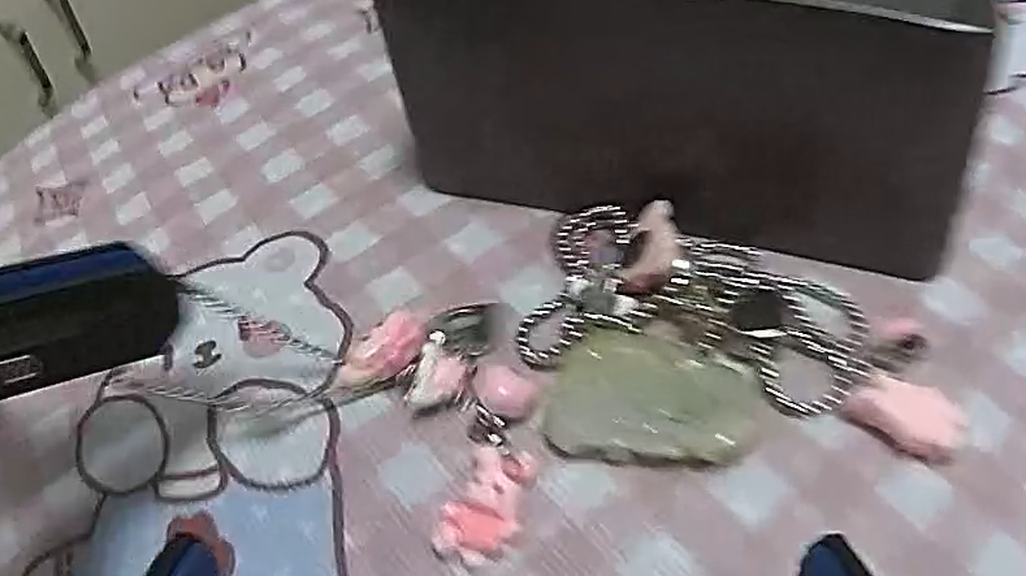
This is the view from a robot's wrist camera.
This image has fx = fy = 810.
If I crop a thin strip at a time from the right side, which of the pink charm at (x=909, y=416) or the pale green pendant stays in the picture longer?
the pale green pendant
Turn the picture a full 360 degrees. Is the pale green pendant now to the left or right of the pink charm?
left
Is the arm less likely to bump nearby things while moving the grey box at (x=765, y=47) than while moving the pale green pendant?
no
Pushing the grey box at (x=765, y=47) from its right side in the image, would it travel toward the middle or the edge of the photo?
the middle
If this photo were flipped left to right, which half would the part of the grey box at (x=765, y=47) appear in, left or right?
left
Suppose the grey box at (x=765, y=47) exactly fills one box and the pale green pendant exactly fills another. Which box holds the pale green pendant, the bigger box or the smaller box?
the smaller box
